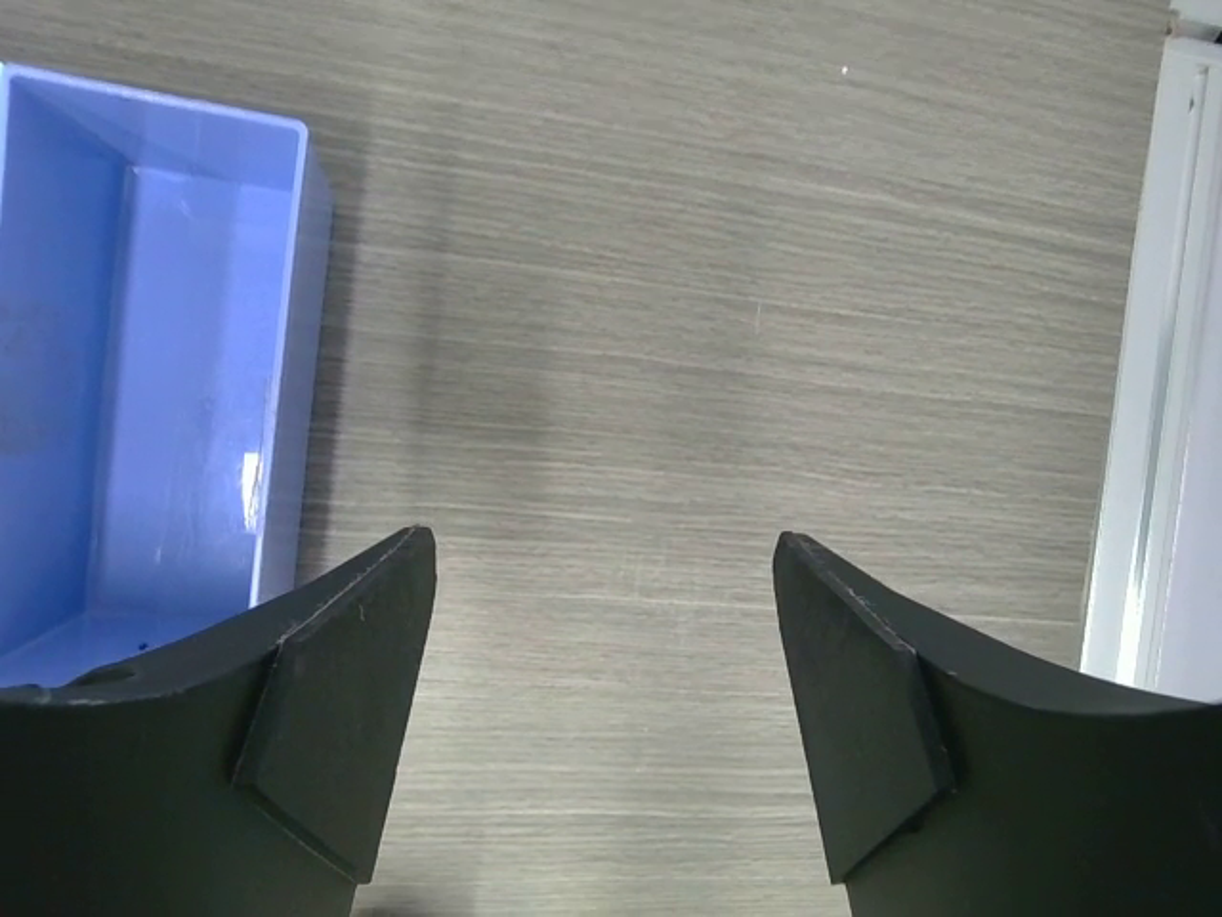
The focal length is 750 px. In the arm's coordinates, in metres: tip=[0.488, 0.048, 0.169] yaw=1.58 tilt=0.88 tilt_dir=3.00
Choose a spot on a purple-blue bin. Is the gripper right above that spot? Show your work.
Purple-blue bin: pixel (167, 220)
Spot straight below the gripper: (538, 500)
Offset right in the image ≈ -0.132 m
Offset up in the image ≈ 0.100 m
Image right, in the arm's axes = (cos(yaw), sin(yaw)) = (cos(1.58), sin(1.58)) = (-0.009, 1.000)
Image up, in the arm's axes = (-sin(yaw), cos(yaw)) = (-1.000, -0.009)
Move = offset right * image right + offset up * image up = -0.132 * (-0.009, 1.000) + 0.100 * (-1.000, -0.009) = (-0.099, -0.133) m
Target = tip + move = (0.488, 0.048) + (-0.099, -0.133) = (0.389, -0.085) m
Length of the move = sqrt((-0.099)^2 + (-0.133)^2) = 0.166 m
Lined up (within 0.02 m)? 0.166 >= 0.02, so no
